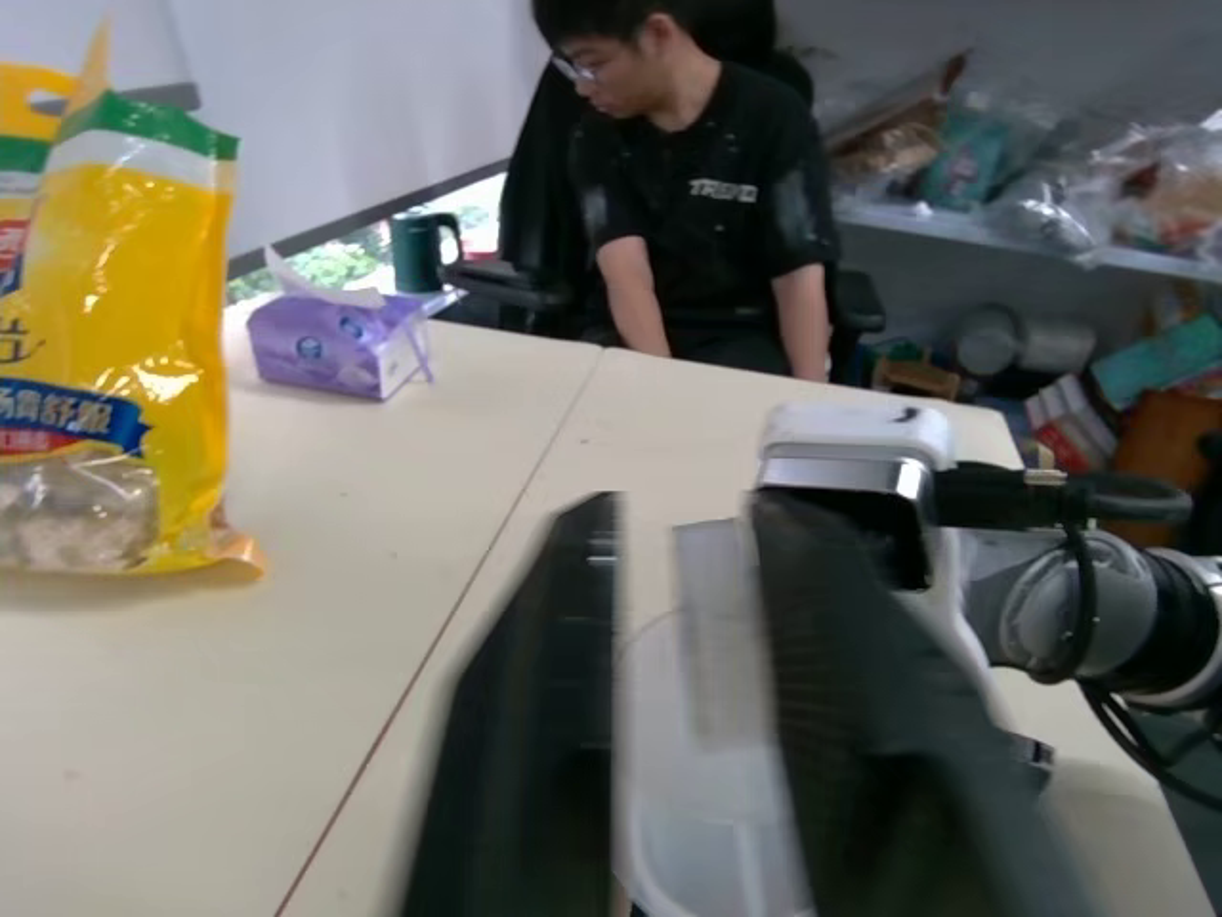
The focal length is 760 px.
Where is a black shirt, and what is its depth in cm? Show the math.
Pixel: (728, 199)
Edges: (592, 245), (825, 160)
Span in pixels = √((825 − 592)² + (245 − 160)²) = 248 px
Real span ≈ 34.8 cm
Distance = focal length × real span / span in pixels = 760 × 34.8 / 248 = 106.6 cm
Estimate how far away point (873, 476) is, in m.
0.176
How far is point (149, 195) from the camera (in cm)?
41.4
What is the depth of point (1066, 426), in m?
1.437
